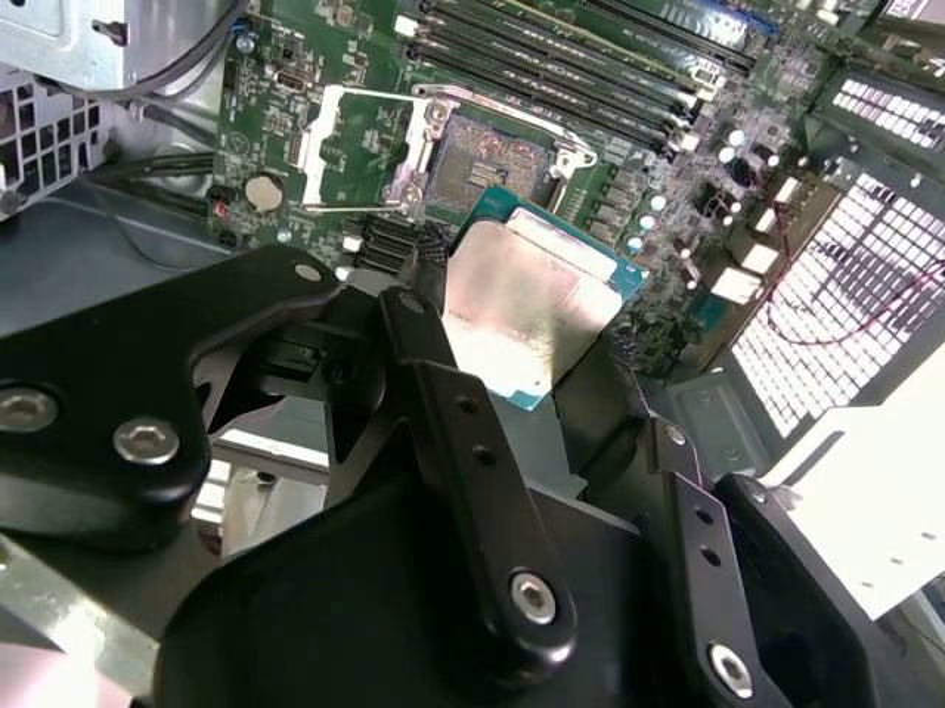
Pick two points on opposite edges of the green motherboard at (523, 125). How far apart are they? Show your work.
Physical span: about 28.3 cm
Edges: (241, 36), (765, 202)
Span in the image = sqrt((765 - 241)^2 + (202 - 36)^2) = 550 px
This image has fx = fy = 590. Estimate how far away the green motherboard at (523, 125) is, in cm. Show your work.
Distance from the camera = focal length * physical span / span in the image = 590 * 28.3 / 550 = 30.4 cm
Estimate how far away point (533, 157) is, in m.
0.310
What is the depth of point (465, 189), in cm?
32.1
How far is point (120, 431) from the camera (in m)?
0.063
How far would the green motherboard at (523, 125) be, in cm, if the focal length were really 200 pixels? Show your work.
Distance from the camera = focal length * physical span / span in the image = 200 * 28.3 / 550 = 10.3 cm
